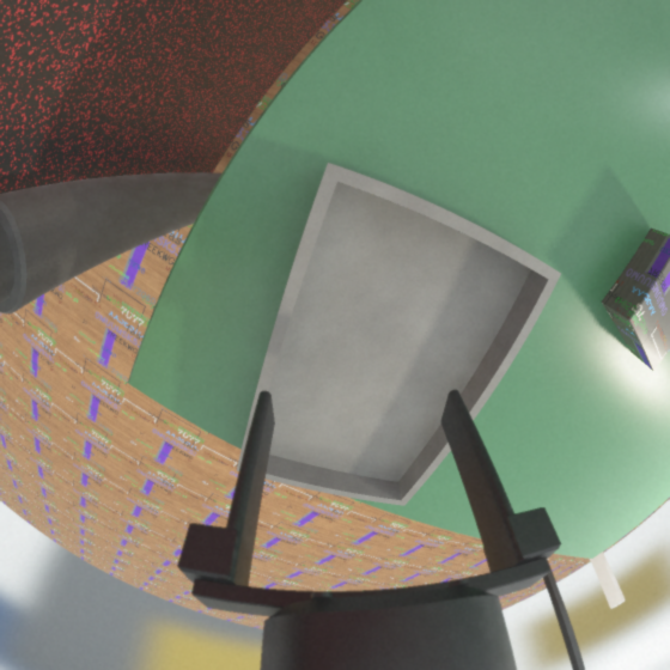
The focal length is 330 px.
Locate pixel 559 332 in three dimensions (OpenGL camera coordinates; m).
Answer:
(0.152, 0.002, -0.184)

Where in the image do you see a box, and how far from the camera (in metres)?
(644,300), 0.139 metres

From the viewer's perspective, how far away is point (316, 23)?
0.534 m

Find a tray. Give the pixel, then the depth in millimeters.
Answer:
(388, 337), 182 millimeters

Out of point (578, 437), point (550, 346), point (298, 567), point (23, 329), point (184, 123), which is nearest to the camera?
point (550, 346)

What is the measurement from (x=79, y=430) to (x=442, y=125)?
180.6 centimetres

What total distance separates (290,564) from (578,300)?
2230 millimetres

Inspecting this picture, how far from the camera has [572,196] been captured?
0.144 metres

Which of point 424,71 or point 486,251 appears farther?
point 486,251

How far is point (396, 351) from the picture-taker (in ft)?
0.611

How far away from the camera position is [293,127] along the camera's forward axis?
0.439 ft

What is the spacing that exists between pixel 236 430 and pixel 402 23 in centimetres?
27.1

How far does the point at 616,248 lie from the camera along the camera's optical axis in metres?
0.156

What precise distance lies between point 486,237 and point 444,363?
83 mm

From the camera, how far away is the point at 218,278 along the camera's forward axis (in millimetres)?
169

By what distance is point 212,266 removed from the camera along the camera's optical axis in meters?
0.165

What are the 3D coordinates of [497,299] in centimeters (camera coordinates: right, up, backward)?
(9.4, 2.0, -17.1)

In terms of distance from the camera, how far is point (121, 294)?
91.3 cm

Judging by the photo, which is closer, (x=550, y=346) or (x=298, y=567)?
(x=550, y=346)
